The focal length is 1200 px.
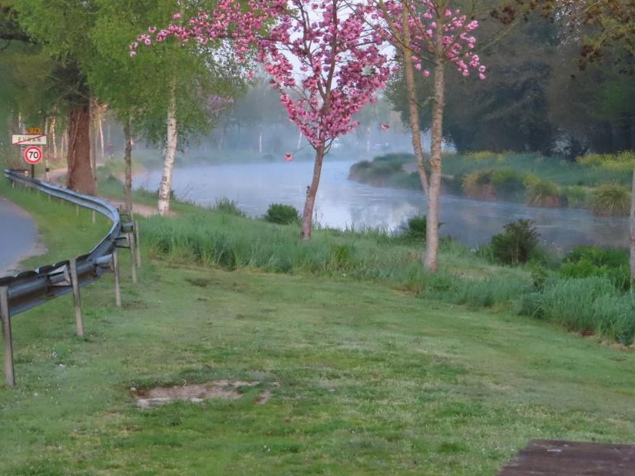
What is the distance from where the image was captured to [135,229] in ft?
63.7

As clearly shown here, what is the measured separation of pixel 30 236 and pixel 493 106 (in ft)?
156

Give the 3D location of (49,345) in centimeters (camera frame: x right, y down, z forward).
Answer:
(-256, 103, 1143)

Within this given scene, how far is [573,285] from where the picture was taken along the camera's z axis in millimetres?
18785

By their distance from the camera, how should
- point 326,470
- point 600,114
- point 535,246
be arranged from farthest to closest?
point 600,114
point 535,246
point 326,470

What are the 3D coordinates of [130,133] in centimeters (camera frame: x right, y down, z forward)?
(-583, -325, 3726)

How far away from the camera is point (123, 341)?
1212 cm

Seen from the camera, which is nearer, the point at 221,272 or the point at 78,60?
the point at 221,272

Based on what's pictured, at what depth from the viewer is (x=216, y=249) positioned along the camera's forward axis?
22666 millimetres

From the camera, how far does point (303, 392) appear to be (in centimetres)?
972

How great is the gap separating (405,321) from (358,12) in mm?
11868

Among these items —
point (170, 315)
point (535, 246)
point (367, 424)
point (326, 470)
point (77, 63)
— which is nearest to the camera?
point (326, 470)

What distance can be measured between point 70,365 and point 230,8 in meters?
17.9

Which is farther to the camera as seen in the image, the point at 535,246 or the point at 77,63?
the point at 77,63

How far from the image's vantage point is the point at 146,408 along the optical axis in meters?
8.88

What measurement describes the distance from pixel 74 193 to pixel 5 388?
74.7 feet

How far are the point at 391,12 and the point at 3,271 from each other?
10884mm

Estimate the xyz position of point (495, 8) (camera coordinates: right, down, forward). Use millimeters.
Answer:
(3365, -4343, 22535)

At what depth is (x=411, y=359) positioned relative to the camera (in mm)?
12007

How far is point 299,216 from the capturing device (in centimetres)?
4152

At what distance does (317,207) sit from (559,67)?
15.8 m

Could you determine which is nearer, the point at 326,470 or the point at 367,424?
the point at 326,470

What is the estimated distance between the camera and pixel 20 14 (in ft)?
118
